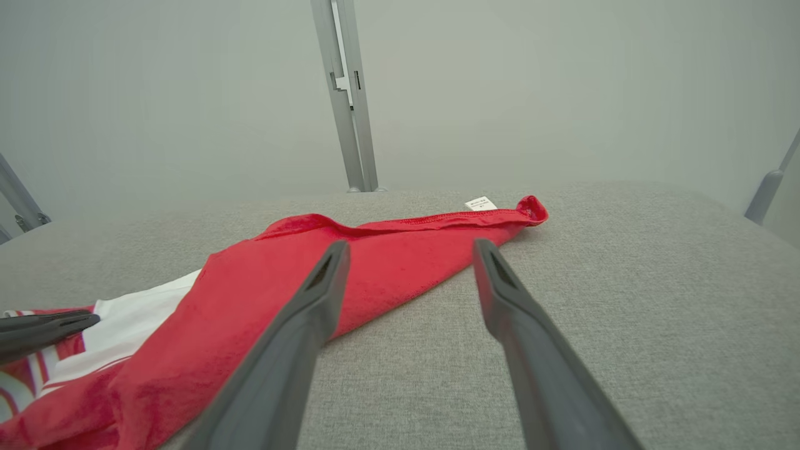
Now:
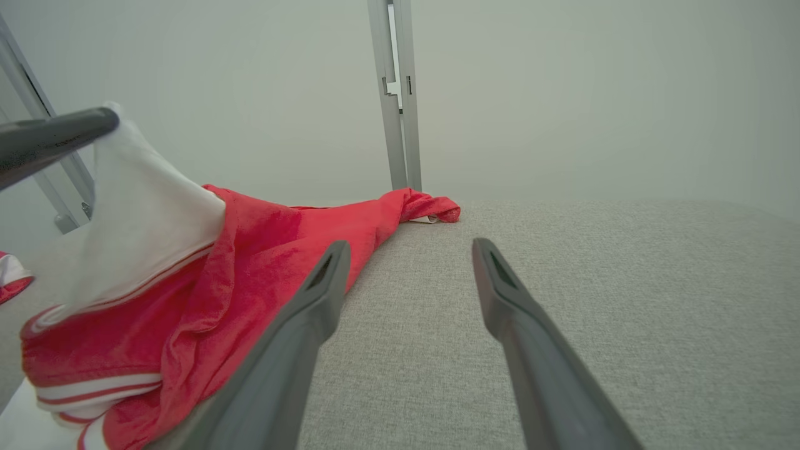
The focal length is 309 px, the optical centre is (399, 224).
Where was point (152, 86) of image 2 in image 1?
[85, 86]
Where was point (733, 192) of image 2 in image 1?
[661, 173]
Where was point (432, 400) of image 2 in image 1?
[367, 376]
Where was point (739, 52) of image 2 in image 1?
[659, 44]
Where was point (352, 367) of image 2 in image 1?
hidden
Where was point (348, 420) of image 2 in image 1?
hidden
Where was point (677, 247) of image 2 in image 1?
[598, 223]
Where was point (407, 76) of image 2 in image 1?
[355, 71]
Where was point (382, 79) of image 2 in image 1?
[330, 74]
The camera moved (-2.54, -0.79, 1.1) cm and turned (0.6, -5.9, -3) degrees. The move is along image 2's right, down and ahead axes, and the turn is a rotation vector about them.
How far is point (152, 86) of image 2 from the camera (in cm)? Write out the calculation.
Same point in image 1: (85, 86)
Lens distortion: too large to triangulate
Depth ≈ 74.2 cm
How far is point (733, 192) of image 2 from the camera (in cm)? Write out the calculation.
Same point in image 1: (661, 173)
Lens distortion: too large to triangulate
Depth ≈ 61.2 cm
